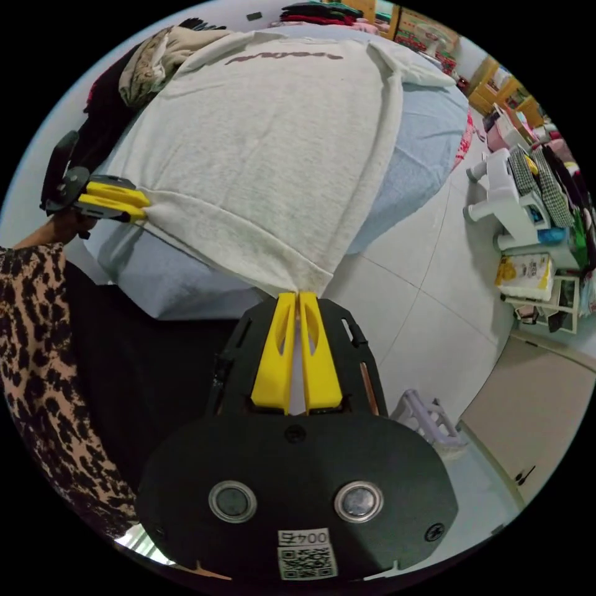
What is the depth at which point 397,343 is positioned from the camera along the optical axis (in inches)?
30.59

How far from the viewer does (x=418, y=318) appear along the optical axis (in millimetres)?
740
